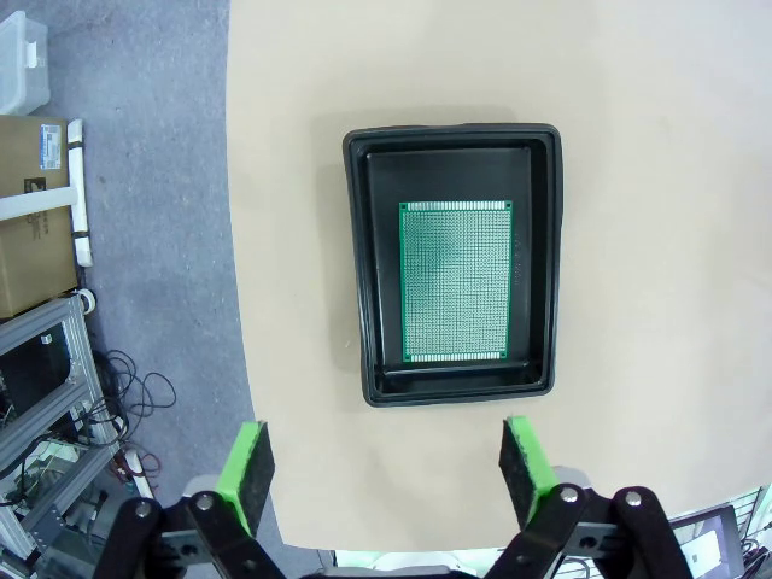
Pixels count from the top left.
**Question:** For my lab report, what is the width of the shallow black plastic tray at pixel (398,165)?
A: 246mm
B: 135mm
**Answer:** B

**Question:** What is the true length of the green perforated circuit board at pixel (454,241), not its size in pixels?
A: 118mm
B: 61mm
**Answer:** A

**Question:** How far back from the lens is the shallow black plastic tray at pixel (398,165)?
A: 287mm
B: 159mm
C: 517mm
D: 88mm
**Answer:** A

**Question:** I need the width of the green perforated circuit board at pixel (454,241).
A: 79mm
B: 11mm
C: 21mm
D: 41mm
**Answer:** A

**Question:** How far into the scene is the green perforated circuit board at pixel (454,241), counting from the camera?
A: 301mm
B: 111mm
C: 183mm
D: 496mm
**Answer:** A

